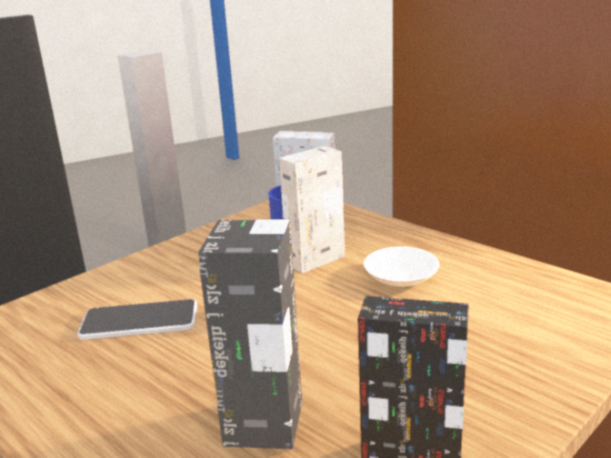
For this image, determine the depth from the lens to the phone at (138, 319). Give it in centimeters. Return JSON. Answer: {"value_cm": 89.7}
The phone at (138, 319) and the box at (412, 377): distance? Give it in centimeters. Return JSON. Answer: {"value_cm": 44.3}
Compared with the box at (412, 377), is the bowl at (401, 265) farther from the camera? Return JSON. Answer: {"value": true}
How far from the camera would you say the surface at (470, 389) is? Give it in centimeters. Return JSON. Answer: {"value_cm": 73.5}
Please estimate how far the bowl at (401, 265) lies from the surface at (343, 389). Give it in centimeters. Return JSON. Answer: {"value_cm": 30.1}
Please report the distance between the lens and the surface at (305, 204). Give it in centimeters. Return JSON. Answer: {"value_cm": 97.3}
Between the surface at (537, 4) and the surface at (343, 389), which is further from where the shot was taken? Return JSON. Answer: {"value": "surface at (537, 4)"}
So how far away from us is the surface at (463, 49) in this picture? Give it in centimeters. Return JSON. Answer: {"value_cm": 134.1}
